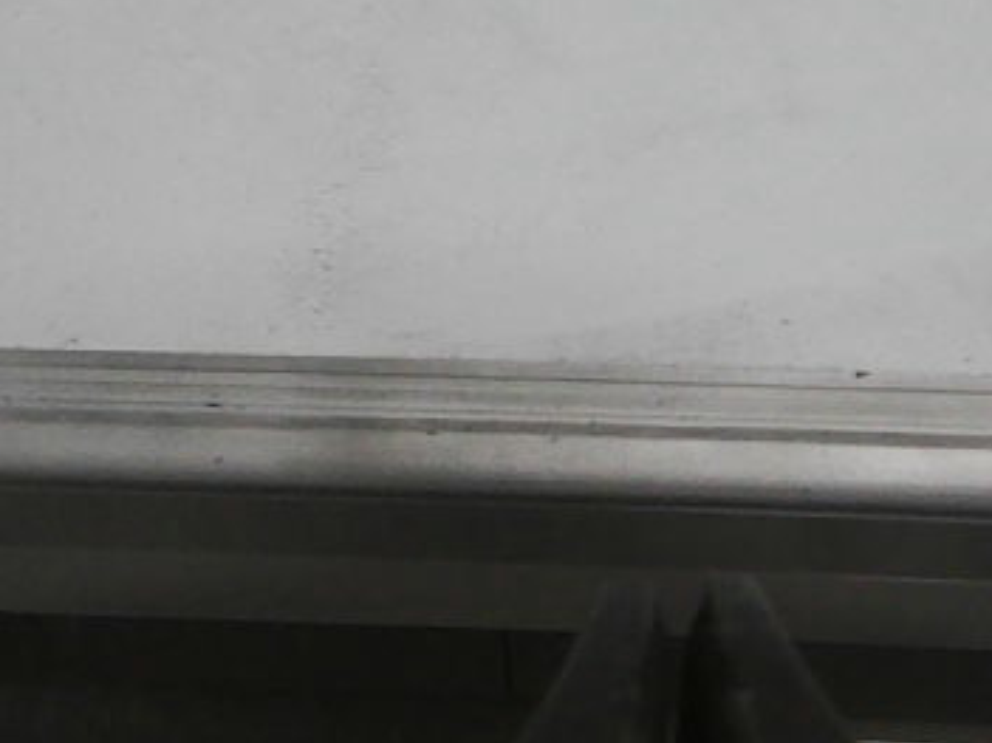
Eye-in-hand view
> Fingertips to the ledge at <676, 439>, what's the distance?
roughly 0.094 meters
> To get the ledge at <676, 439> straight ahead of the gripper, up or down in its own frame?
down
